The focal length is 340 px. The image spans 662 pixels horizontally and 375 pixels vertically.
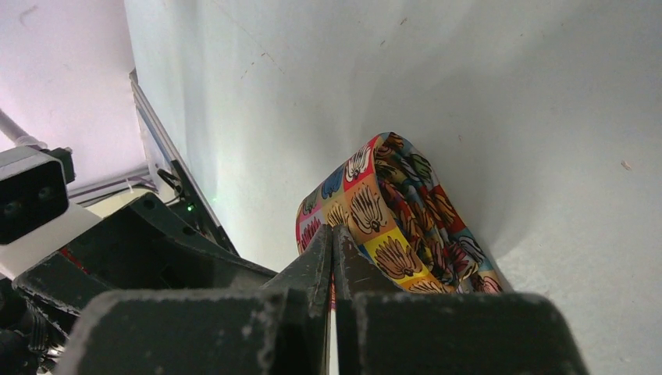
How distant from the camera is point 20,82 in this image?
53.5 cm

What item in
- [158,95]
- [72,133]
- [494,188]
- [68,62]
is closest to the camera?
[494,188]

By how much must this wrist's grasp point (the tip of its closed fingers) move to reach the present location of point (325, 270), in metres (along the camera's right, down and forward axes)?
(-0.001, 0.005, -0.058)

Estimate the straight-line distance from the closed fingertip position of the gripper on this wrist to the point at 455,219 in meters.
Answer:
0.057

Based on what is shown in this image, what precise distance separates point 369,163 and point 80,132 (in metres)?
0.747

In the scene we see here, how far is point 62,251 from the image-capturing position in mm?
187

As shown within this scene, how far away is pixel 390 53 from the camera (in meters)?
0.156

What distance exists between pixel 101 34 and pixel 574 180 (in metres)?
0.689

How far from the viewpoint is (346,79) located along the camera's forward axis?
18.5 centimetres

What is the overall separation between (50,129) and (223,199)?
44.7 cm

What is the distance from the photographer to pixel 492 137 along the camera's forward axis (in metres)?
0.132

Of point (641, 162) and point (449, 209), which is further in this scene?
point (449, 209)

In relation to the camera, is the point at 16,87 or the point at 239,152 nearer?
the point at 239,152

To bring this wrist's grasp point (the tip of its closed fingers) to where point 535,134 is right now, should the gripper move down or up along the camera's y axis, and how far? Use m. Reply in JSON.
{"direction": "up", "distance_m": 0.037}

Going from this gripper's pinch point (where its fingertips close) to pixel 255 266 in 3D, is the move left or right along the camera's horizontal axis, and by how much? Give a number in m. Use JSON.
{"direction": "left", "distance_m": 0.049}

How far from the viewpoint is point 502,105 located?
0.411 ft

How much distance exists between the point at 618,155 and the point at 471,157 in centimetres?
5.0

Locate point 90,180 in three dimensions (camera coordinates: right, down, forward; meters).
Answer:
(-0.561, -0.018, 0.766)

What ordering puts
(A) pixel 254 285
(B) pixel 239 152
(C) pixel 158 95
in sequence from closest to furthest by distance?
(A) pixel 254 285, (B) pixel 239 152, (C) pixel 158 95

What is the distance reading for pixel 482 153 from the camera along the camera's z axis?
0.138m

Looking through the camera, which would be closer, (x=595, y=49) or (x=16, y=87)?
(x=595, y=49)

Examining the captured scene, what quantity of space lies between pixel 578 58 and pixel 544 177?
41 mm

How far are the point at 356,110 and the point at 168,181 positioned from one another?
1.545 ft

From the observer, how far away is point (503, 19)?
11.5cm

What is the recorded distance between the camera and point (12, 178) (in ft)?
0.572

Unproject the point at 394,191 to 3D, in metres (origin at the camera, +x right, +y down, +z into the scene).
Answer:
(0.026, 0.002, 0.144)

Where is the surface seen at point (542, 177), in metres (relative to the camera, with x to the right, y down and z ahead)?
(0.077, -0.004, 0.122)
